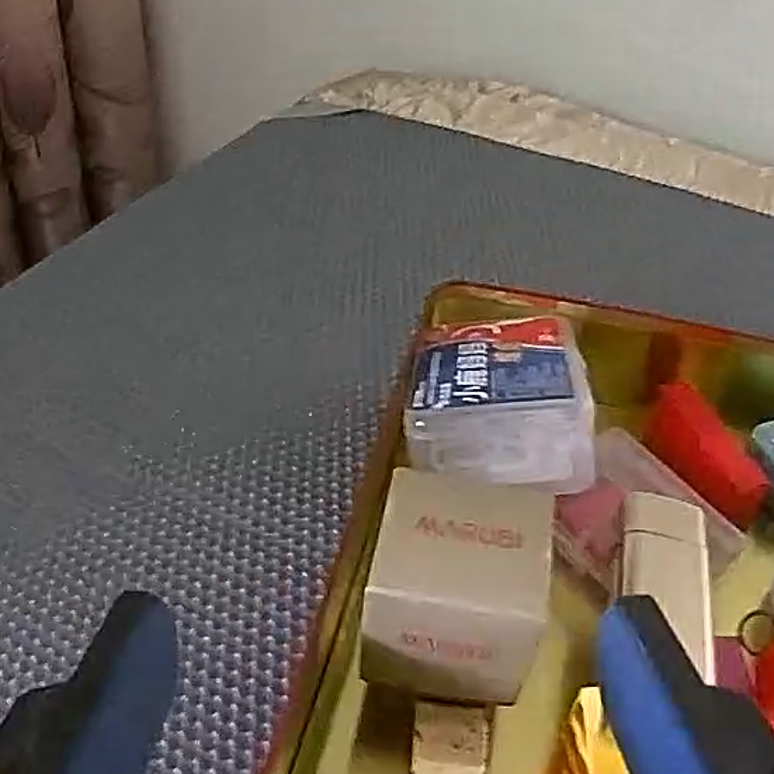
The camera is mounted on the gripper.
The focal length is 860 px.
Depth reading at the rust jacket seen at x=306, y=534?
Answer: Not in the image.
Do you have the beige box in sight? Write 1 for yes and 0 for no.
Answer: 1
What depth does the camera see the grey dotted mat seen at x=148, y=389 at?
Answer: ~38.2 cm.
